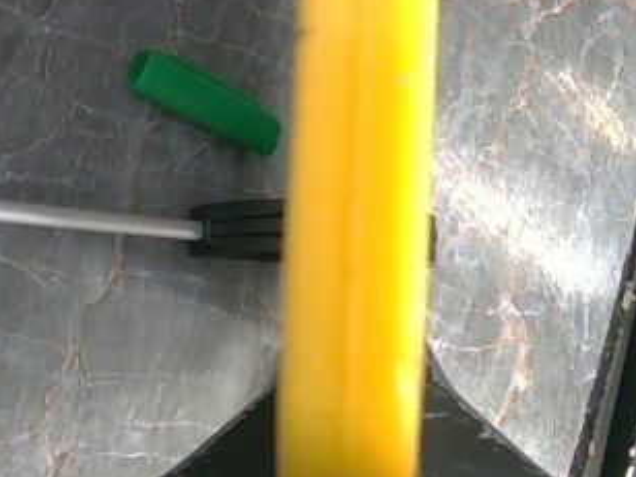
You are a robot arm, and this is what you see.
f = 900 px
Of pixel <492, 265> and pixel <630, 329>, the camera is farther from pixel <630, 329>.
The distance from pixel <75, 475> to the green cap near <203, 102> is 9 cm.
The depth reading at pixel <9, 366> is 20 cm.
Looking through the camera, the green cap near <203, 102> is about 23 cm away.
